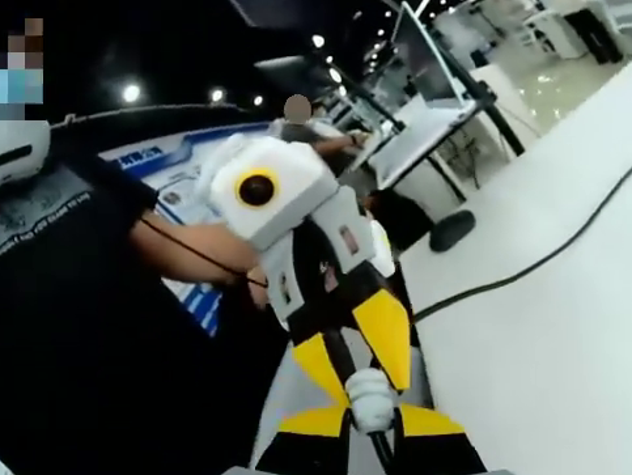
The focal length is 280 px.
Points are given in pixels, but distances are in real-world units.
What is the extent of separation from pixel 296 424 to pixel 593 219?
382 mm

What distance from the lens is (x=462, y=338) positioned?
0.937 feet

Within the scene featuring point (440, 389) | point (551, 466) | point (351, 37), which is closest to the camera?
point (551, 466)

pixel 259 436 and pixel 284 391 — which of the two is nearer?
pixel 259 436

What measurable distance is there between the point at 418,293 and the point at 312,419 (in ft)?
1.262

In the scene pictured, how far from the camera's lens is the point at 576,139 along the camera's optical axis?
12.34 inches

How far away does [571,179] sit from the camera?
0.281 metres

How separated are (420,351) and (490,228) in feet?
0.747

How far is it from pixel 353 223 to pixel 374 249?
0.022 m

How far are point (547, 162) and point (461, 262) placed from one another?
0.842 ft

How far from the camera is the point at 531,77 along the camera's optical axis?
8.091 ft

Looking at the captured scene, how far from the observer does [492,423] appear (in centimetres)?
17.5

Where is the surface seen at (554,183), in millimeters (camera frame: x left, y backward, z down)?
(-364, -310, -101)

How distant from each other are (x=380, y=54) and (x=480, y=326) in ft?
18.904

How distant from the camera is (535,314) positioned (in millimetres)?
218

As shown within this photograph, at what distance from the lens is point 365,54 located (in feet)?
15.000

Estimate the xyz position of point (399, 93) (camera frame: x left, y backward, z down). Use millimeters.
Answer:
(-1477, -4666, -2833)

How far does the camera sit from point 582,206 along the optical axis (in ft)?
0.778

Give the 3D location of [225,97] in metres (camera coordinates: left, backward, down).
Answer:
(1.319, -3.392, -1.968)

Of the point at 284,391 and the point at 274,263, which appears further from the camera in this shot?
the point at 284,391

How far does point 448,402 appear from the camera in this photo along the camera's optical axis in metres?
0.235

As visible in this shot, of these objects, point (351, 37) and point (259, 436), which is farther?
point (351, 37)

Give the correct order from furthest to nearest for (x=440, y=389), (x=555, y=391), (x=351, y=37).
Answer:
(x=351, y=37) → (x=440, y=389) → (x=555, y=391)
